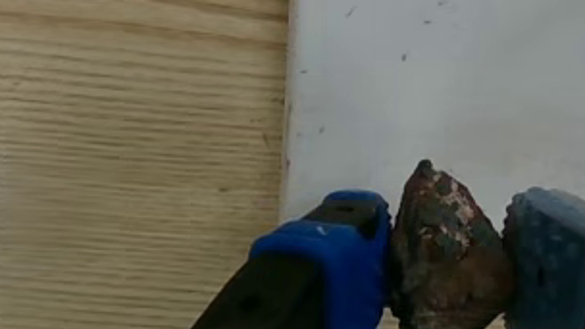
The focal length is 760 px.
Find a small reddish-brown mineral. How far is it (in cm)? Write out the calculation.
Location: (449, 268)
Edge pixels: (391, 290), (488, 221)
Size in pixels = √((488 − 391)² + (290 − 221)²) = 119 px
Real size ≈ 2.1 cm
Distance = focal length × real size ÷ size in pixels = 760 × 2.1 ÷ 119 = 13.4 cm
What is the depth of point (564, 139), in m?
0.134
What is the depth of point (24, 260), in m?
0.148
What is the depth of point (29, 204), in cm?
14.3
